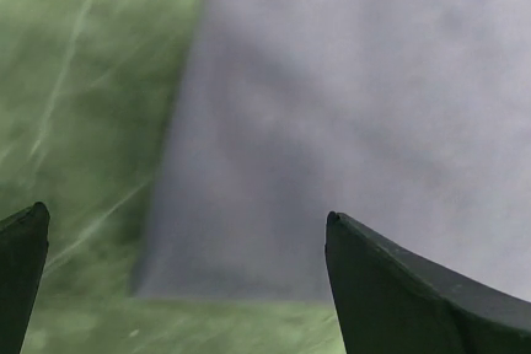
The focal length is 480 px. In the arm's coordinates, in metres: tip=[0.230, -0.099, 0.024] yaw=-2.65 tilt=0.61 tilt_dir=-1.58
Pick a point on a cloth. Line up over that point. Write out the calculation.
Cloth: at (403, 74)
Spot straight below the gripper: (171, 196)
Gap right in the image ≈ 0.087 m
Gap up in the image ≈ 0.039 m
Image right, in the arm's axes = (cos(yaw), sin(yaw)) = (cos(-2.65), sin(-2.65)) = (-0.882, -0.472)
Image up, in the arm's axes = (-sin(yaw), cos(yaw)) = (0.472, -0.882)
Move = gap right × image right + gap up × image up = 0.087 × (-0.882, -0.472) + 0.039 × (0.472, -0.882) = (-0.058, -0.075) m
Goal = tip + move = (0.230, -0.099) + (-0.058, -0.075) = (0.172, -0.174) m
Length of the move = √((-0.058)² + (-0.075)²) = 0.095 m
Already lined up (within 0.02 m)? 0.095 ≥ 0.02, so no
